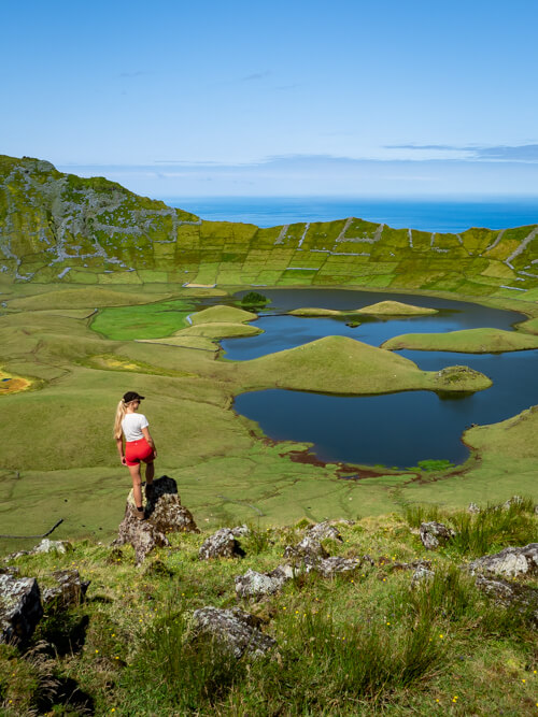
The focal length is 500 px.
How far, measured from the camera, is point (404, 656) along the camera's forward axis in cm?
984

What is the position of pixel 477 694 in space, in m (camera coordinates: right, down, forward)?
(4.02, 6.50, 9.62)

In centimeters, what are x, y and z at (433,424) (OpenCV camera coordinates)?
(2184, 874, 6631)

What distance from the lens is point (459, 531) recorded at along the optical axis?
18828 mm

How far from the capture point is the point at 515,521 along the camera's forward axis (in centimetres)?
1980

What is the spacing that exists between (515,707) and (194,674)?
6.02 meters

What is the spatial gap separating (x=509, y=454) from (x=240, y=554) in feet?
151

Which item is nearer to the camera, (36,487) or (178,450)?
(36,487)

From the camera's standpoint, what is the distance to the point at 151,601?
539 inches

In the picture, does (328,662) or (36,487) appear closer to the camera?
(328,662)

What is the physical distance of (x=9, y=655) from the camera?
980cm

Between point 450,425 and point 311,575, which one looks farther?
point 450,425

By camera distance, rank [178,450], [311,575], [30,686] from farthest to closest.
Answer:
[178,450] > [311,575] > [30,686]

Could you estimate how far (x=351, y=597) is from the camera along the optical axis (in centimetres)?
1371

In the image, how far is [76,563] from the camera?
18.1 meters

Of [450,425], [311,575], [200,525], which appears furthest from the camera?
[450,425]

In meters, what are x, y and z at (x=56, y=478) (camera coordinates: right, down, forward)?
(-19.46, 11.04, 45.62)

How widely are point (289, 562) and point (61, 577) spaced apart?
6998mm

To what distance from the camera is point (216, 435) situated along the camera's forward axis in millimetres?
61219

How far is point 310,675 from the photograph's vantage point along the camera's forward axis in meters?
9.79

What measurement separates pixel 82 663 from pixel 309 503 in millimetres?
31035

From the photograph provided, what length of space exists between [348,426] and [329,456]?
10.5 metres

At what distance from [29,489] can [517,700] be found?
41924 mm
